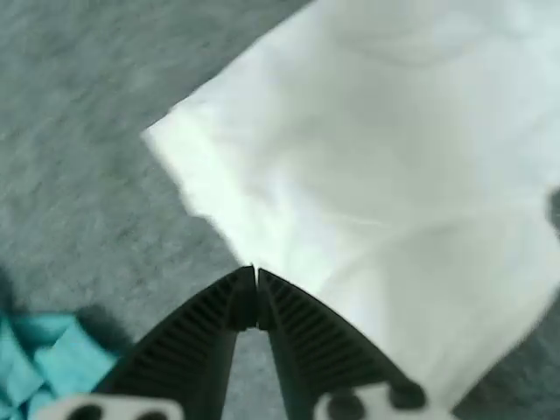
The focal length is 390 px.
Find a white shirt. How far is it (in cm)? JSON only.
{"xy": [394, 175], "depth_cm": 20.4}
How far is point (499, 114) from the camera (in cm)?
19.7
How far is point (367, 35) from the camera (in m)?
0.203
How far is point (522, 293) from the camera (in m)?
0.205
